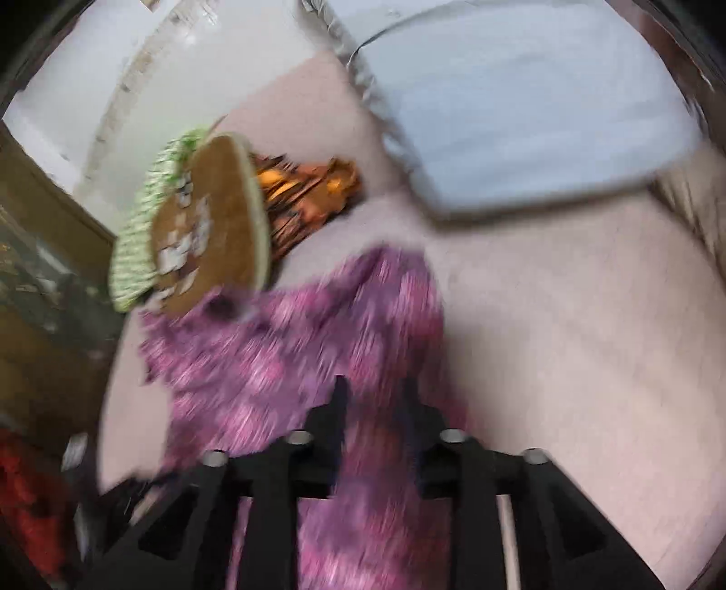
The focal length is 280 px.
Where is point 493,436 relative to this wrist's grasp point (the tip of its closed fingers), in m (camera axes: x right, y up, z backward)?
(0.083, -0.047, -0.030)

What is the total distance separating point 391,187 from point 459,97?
0.189m

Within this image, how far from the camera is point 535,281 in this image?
193 millimetres

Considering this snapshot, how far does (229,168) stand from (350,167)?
7.27 inches

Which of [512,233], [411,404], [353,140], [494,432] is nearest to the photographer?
[411,404]

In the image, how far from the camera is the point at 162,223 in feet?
1.500

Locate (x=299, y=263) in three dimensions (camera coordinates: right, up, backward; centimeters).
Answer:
(-8.8, 6.2, -34.9)

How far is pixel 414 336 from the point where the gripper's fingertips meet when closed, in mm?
73

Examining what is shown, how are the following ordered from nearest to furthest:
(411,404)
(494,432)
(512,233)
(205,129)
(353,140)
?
(411,404)
(494,432)
(512,233)
(353,140)
(205,129)

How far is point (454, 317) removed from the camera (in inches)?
8.49

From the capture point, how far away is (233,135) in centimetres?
33.9

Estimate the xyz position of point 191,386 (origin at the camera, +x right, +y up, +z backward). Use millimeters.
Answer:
(-227, -97, -299)

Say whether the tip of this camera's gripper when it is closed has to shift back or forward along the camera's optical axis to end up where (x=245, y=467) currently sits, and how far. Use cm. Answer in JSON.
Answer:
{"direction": "back", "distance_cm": 5.8}

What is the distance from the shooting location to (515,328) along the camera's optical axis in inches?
7.35

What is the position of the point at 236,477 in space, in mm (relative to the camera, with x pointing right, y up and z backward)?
(-39, -50, -67)

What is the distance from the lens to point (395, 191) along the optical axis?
33.8cm

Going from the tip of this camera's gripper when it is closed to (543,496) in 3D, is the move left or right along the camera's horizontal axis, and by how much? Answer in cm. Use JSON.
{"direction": "right", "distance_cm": 4.5}

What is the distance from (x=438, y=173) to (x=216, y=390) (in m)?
0.307

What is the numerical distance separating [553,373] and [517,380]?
0.090ft

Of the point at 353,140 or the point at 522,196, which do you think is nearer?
the point at 522,196

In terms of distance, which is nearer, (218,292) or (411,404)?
(411,404)

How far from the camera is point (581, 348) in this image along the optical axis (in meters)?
0.153

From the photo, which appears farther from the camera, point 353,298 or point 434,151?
point 353,298

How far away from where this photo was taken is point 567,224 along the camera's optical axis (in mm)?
198

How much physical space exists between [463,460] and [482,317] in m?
0.154

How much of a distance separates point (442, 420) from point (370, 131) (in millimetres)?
348

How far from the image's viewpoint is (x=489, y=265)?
22.0 centimetres
